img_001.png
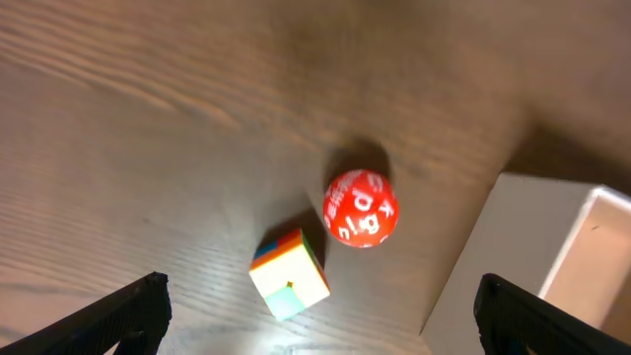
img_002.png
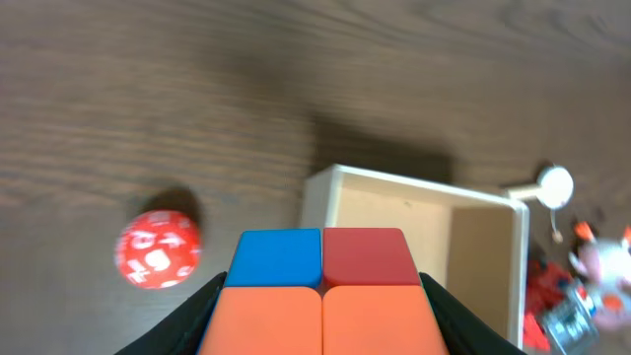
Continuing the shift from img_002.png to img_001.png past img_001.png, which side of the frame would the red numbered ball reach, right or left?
Right
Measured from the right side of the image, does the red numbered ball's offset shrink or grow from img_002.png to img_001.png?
Shrink
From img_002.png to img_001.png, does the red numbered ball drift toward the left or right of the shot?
Right
